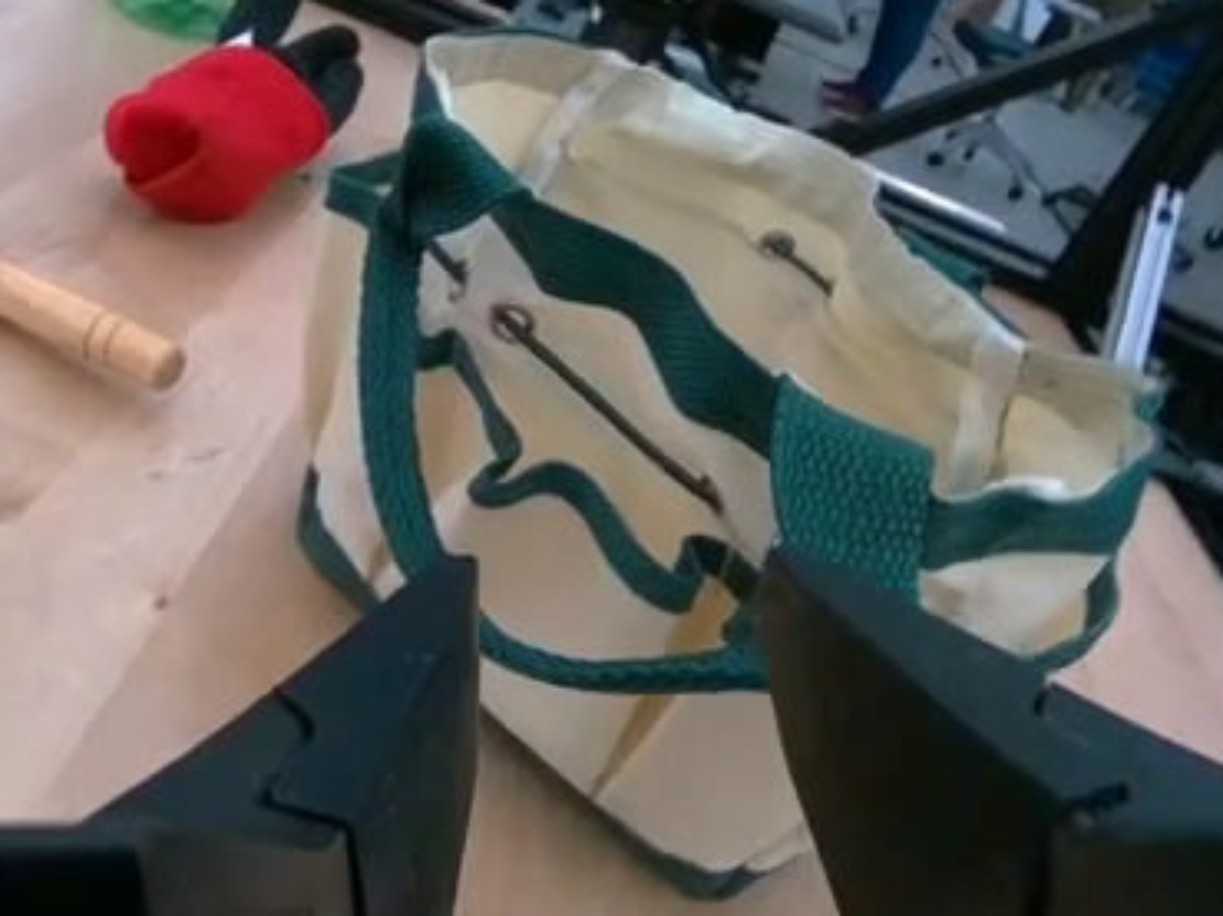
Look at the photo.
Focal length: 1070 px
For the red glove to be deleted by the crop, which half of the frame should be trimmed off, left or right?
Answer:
left
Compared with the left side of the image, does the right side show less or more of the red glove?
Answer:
less
